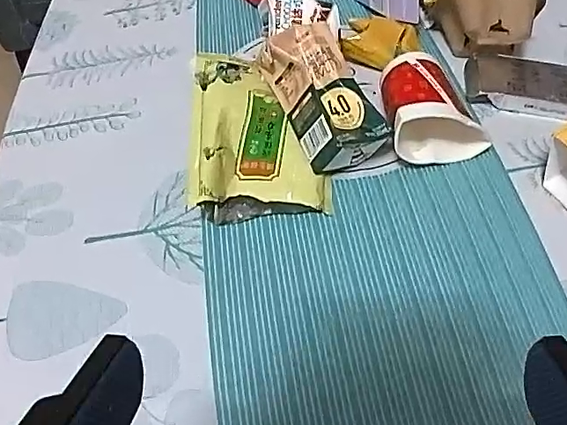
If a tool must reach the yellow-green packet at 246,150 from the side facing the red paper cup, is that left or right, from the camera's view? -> Right.
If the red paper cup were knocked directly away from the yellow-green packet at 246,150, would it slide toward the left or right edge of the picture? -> Right.
